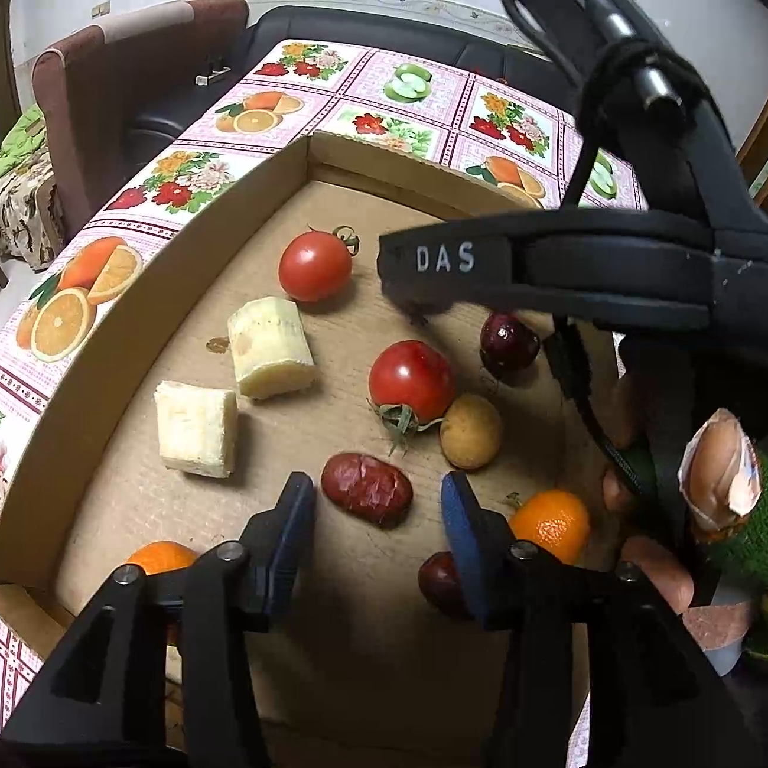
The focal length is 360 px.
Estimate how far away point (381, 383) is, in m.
0.130
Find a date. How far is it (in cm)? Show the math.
Location: (360, 484)
Opposite edges: (324, 467), (409, 507)
Apparent size = √((409 − 324)² + (507 − 467)²) = 94 px
True size ≈ 3.2 cm
Depth = focal length × true size / apparent size = 360 × 3.2 / 94 = 12.3 cm
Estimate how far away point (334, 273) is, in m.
0.155
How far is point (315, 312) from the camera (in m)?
0.168
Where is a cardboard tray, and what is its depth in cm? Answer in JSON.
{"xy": [363, 665], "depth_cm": 10.1}
